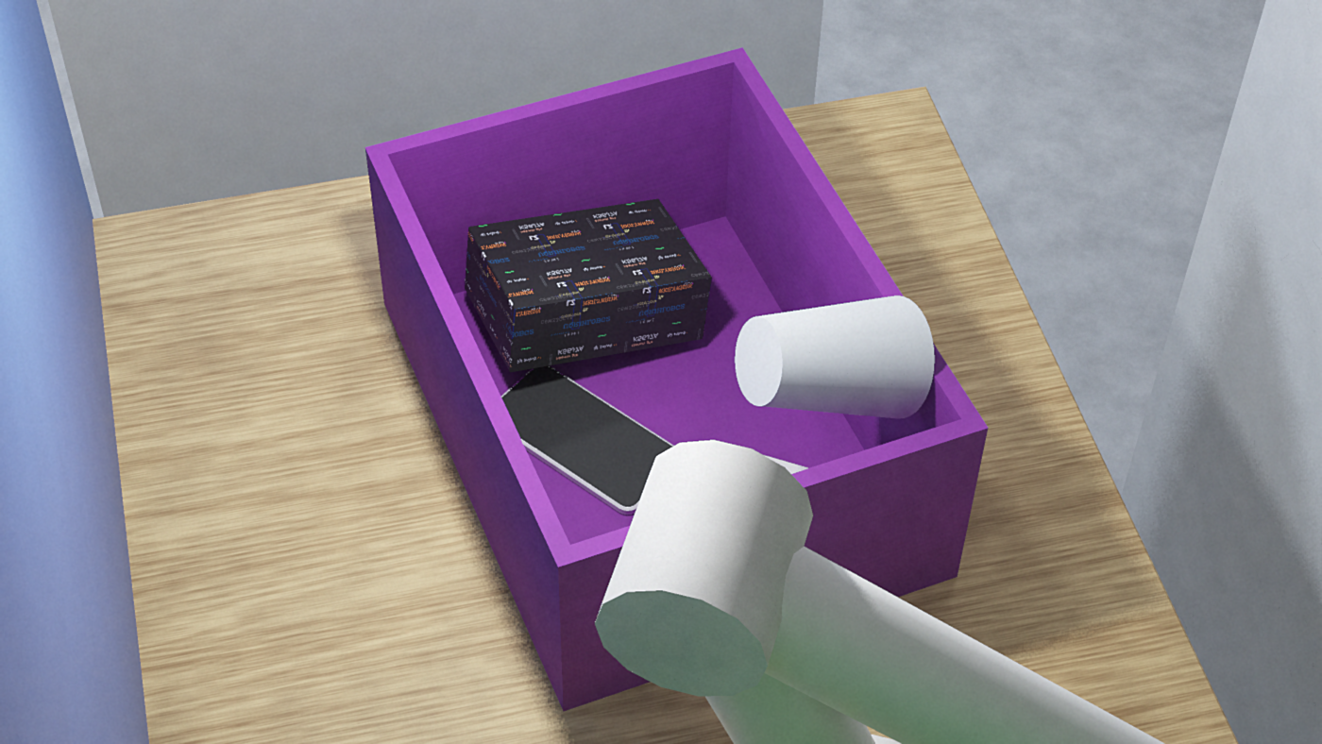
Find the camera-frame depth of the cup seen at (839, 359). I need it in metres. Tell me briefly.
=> Maybe 1.42 meters.
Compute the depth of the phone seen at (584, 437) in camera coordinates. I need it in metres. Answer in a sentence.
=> The camera is 1.62 meters from the phone seen at (584, 437).
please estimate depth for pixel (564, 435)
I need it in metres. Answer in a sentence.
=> That's 1.62 meters.
